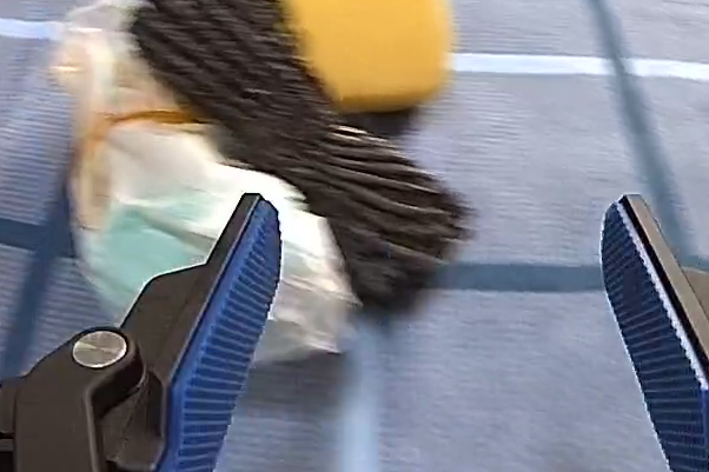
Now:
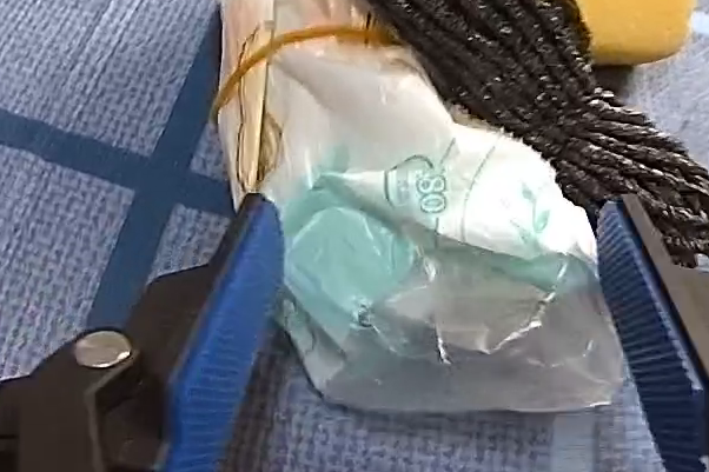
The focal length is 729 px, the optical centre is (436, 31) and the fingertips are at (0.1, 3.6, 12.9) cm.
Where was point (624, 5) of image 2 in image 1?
[377, 60]
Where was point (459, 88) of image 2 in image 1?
[238, 140]
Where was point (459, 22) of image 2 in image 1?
[227, 92]
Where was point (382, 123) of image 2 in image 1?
[168, 169]
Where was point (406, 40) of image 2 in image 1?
[205, 115]
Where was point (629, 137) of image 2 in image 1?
[363, 160]
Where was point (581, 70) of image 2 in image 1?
[323, 114]
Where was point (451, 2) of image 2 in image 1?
[220, 79]
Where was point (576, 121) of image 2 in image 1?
[321, 154]
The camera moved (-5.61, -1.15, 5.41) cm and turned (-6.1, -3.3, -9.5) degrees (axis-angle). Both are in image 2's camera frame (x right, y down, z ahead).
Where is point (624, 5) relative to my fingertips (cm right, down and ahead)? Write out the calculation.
Match in image 1: (377, 60)
Lens distortion: small
Without the rotation = (377, 60) rotated by (6.1, 3.3, 9.5) degrees = (421, -24)
Parallax in x = 421 - 624 = -203 px
Pixels from centre = 421 - 436 = -15 px
Depth = (focal length * move right - pixels from centre * move ahead) / parallax = (729 * (-5.61) - (-15) * 5.41) / (-203) = (-4089.69 - (-81.15)) / (-203) = -4008.54 / (-203) = 19.7 cm
Right of the camera = (x - centre x) * depth / focal length = (624 - 436) * 19.7 / 729 = 5.1 cm
Down from the camera = (y - centre y) * depth / focal length = (5 - 31) * 19.7 / 729 = -0.7 cm
Offset = (right, down, depth) - fingertips = (5.1, -0.7, 19.7) - (0.1, 3.6, 12.9) = (5.0, -4.3, 6.8) cm
Would the fingertips close on that exact spot? no
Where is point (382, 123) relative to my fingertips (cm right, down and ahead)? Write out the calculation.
Match in image 1: (168, 169)
Lens distortion: too large to triangulate
Depth by eye ~ 13.6 cm
Right of the camera = (x - centre x) * depth / focal length = (382 - 436) * 13.6 / 729 = -1.0 cm
Down from the camera = (y - centre y) * depth / focal length = (123 - 31) * 13.6 / 729 = 1.7 cm
Offset = (right, down, depth) - fingertips = (-1.0, 1.7, 13.6) - (0.1, 3.6, 12.9) = (-1.1, -1.9, 0.7) cm
Would the fingertips close on that exact spot? maybe
